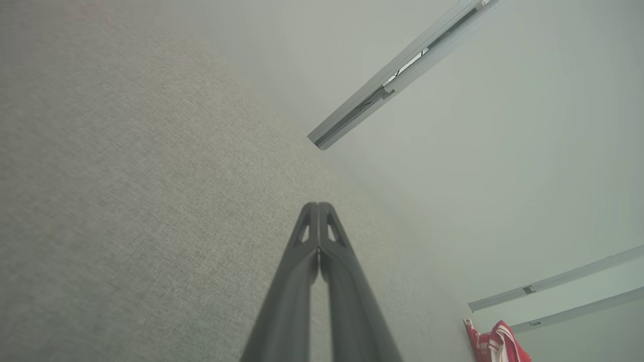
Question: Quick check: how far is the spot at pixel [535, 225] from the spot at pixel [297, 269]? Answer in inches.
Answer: 38.6 in

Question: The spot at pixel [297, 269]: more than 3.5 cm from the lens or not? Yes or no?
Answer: Yes

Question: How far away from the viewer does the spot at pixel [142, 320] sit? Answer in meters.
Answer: 0.129 m

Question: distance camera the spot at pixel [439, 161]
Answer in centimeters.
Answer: 70.6 cm

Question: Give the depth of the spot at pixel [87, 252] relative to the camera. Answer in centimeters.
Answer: 12.5 cm

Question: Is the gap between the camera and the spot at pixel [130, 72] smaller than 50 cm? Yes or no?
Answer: Yes

